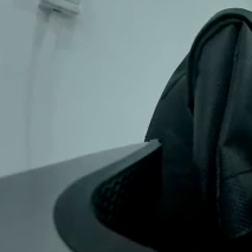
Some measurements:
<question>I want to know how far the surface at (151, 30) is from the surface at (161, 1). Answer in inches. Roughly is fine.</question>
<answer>About 4 inches.</answer>
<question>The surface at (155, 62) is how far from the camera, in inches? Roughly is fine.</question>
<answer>Looks like 21 inches.</answer>
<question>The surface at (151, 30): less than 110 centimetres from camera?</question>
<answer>Yes</answer>
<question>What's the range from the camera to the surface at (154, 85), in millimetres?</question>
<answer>It's roughly 559 millimetres from the lens.</answer>
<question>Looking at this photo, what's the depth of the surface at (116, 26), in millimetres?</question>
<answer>I'd estimate 438 millimetres.</answer>
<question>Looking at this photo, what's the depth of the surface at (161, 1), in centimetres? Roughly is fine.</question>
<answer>48 centimetres from the camera.</answer>
